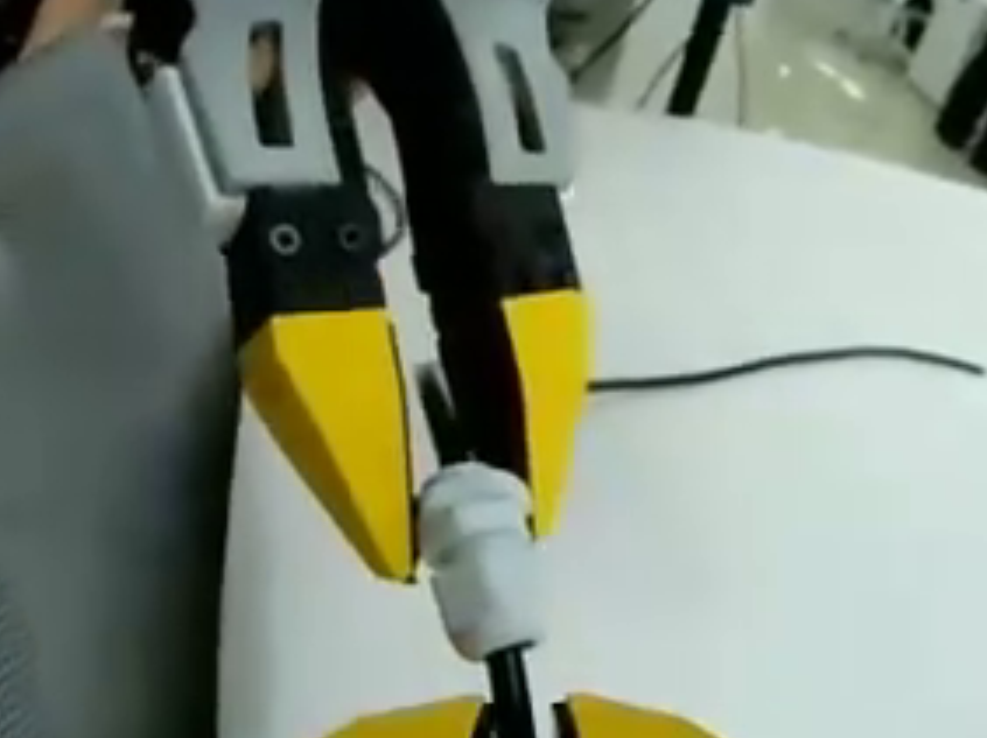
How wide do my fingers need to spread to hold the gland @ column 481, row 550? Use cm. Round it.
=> 2 centimeters.
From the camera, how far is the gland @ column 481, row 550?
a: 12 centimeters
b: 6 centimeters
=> a
